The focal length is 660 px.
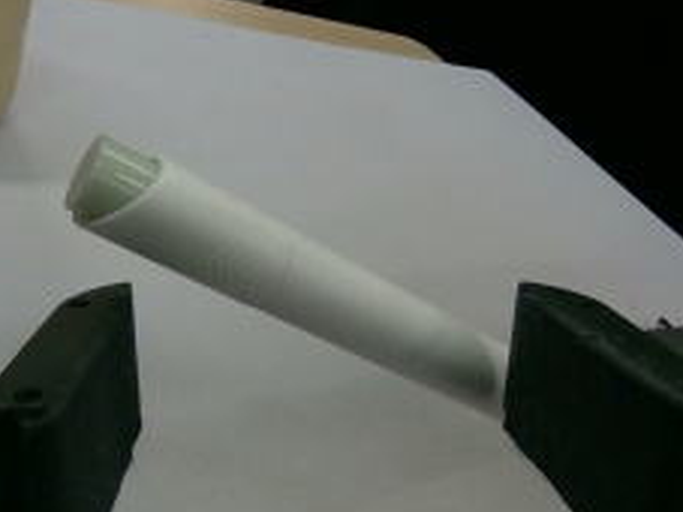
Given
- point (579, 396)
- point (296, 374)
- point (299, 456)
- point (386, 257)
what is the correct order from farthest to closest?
point (386, 257) → point (296, 374) → point (299, 456) → point (579, 396)

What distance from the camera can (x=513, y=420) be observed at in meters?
0.102

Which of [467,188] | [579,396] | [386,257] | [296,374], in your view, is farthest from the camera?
[467,188]

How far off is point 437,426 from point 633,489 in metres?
0.174

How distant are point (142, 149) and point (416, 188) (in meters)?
0.166

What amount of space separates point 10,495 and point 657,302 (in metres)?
0.429

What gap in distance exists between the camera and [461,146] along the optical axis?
0.474 metres

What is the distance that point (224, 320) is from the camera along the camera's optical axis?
0.235 metres

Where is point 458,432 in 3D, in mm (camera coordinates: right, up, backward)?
(44, -67, -251)

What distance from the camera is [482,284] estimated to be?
34.2 centimetres

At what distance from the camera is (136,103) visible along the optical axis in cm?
31.6

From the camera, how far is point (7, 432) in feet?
0.211

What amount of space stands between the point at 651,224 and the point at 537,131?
0.121 meters

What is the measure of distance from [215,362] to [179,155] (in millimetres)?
122

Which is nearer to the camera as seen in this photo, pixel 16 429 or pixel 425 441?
pixel 16 429

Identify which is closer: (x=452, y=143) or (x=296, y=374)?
(x=296, y=374)

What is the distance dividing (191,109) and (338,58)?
0.606ft

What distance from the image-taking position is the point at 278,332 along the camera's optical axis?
24.3 cm

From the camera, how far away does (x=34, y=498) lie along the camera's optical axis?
0.065m

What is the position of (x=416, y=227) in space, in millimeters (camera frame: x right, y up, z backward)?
(39, 15, -354)

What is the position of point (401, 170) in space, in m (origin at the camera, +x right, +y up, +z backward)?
(0.035, 0.051, -0.399)

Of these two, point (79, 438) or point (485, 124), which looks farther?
point (485, 124)

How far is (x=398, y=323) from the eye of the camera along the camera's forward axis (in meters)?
0.115
